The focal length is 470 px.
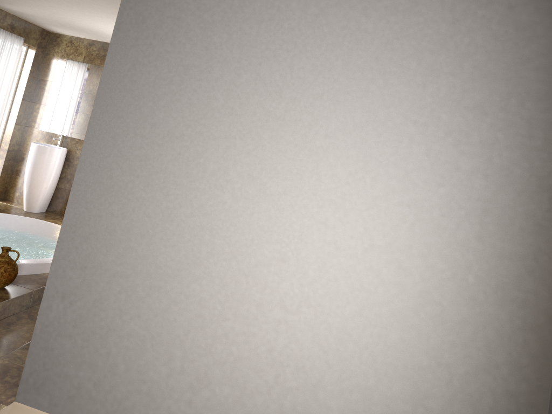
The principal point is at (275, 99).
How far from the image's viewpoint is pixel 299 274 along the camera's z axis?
214cm

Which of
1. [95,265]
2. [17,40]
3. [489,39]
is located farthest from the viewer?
[17,40]

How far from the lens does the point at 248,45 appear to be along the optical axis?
235cm

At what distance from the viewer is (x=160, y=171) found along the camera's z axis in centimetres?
233

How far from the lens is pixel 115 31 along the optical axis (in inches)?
97.8

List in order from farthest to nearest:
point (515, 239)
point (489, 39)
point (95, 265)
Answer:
point (95, 265) → point (489, 39) → point (515, 239)

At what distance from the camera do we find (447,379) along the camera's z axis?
77.9 inches

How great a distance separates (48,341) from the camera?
2.29 meters

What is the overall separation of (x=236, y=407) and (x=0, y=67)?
218 inches

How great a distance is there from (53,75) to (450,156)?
6.22 metres

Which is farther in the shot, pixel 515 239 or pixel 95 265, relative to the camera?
pixel 95 265

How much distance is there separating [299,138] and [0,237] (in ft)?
12.5

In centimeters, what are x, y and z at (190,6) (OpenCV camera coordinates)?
(-45, -49, 243)

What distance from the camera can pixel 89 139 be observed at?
7.92 feet

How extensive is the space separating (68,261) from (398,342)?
1.62 metres

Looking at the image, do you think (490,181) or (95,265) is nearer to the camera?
(490,181)

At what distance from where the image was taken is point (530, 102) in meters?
2.09

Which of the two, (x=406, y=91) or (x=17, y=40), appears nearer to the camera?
(x=406, y=91)

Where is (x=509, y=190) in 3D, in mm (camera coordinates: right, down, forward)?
(1027, 400, 2053)

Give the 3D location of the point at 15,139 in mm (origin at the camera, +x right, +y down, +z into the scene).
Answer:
(-3703, 561, 6619)

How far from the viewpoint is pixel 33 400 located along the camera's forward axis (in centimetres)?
225

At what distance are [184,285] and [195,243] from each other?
202 mm

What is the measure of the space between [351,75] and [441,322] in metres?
1.16
